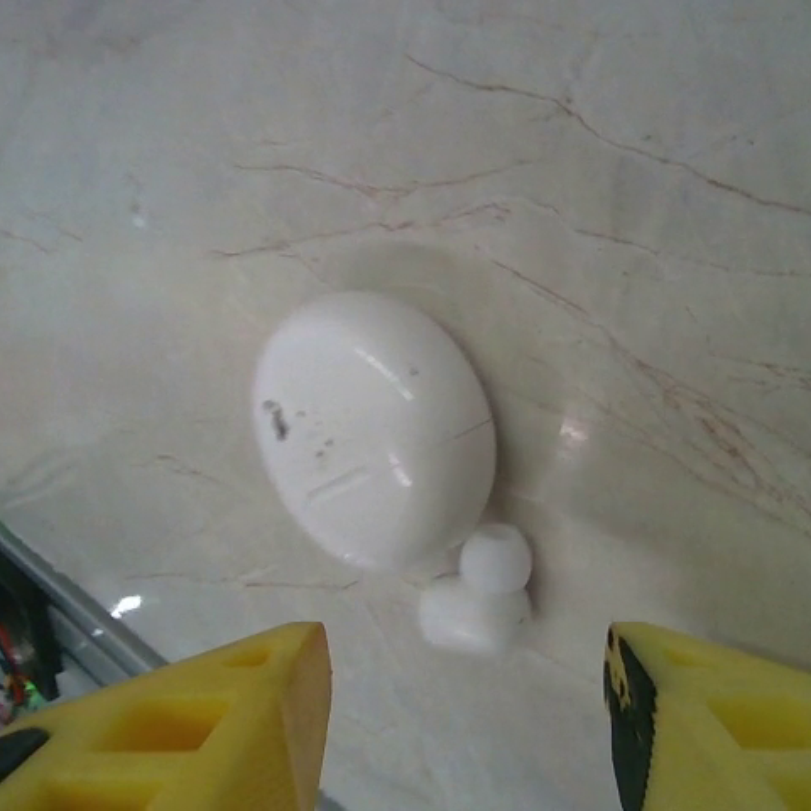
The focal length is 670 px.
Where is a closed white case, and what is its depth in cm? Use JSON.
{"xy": [375, 424], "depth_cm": 10.0}
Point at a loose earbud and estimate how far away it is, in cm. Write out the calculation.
Position in the image: (480, 590)
Endpoints: (442, 647), (528, 546)
Apparent span = sqrt((528 - 442)**2 + (647 - 546)**2) = 133 px
Actual span ~ 2.4 cm
Depth = focal length * actual span / apparent span = 670 * 2.4 / 133 = 12.1 cm
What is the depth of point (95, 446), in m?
0.226
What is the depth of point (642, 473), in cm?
9.7
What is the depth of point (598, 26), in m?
0.082
